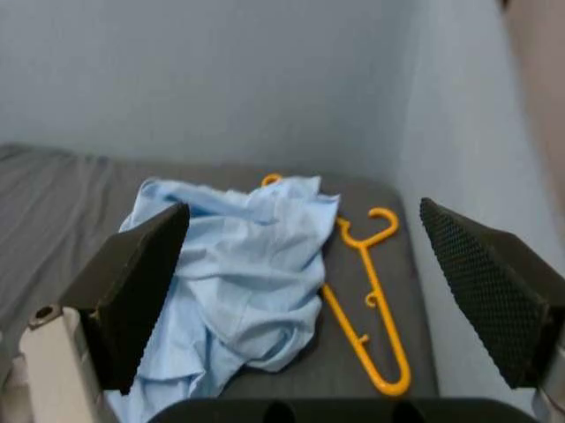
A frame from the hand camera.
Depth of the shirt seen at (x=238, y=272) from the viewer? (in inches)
Maybe 14.5 in.
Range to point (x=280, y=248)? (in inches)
Estimated at 15.3 in.
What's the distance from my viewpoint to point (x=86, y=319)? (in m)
Maybe 0.068 m.
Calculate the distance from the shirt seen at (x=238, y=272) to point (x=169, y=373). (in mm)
Roughly 126 mm.
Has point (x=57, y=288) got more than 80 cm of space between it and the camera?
no
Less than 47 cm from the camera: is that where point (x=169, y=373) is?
yes
